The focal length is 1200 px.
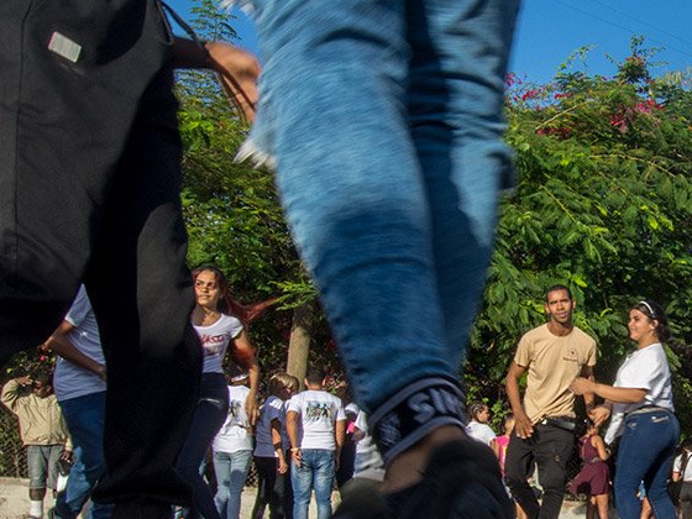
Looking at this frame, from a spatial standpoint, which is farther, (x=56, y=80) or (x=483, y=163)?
(x=56, y=80)

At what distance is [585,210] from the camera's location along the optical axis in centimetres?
1651

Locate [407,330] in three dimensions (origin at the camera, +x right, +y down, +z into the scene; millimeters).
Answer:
(74, 87, 1459)

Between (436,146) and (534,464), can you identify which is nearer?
(436,146)

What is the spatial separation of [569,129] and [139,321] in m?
17.4

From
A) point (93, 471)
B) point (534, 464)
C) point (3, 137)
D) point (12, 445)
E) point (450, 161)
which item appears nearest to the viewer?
point (450, 161)

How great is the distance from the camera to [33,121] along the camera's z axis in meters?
2.32

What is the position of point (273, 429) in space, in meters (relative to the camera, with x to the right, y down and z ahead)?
(-0.79, 1.86, 13.13)

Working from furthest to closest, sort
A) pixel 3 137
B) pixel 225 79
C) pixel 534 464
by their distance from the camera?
1. pixel 534 464
2. pixel 225 79
3. pixel 3 137

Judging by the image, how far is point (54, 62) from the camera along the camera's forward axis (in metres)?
2.37

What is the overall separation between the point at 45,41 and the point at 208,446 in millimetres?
5036

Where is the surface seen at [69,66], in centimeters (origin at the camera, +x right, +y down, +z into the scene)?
(-54, -38, 239)

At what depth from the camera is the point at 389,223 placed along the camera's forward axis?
4.96 feet

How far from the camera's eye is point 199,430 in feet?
23.3

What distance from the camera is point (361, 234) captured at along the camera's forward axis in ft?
4.95

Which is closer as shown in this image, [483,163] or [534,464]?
[483,163]

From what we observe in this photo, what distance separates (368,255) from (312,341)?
1707cm

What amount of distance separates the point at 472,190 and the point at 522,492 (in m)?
9.33

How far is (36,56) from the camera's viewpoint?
236cm

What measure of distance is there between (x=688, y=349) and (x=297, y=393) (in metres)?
9.52

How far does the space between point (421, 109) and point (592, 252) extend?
14210 millimetres

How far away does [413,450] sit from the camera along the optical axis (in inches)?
55.2

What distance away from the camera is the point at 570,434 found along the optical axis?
9.86 metres
